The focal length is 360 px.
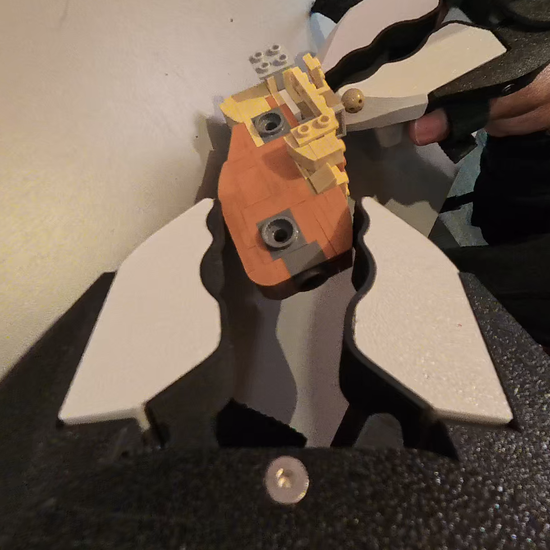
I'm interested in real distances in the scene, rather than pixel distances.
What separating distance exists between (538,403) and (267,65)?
143mm

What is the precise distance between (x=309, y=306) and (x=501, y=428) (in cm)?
12.3

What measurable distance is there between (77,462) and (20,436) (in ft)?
0.038

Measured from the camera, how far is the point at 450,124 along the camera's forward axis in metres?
0.171

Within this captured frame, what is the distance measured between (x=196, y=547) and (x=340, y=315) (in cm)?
15.5

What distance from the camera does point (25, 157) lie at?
11.4cm

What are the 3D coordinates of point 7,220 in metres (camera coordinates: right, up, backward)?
(-0.078, 0.017, -0.109)

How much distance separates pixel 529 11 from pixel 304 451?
19.7 cm

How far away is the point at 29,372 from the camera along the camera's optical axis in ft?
0.235

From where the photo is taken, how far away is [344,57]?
0.161 metres

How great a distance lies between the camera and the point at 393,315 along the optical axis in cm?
8.0

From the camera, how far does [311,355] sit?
0.178 meters

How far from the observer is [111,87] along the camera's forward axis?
0.134m

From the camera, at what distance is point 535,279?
0.762ft

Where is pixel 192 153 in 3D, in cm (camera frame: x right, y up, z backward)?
(-3.5, 5.3, -15.2)

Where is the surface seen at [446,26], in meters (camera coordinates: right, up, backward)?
(0.081, 0.116, -0.153)

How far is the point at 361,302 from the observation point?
0.271 feet
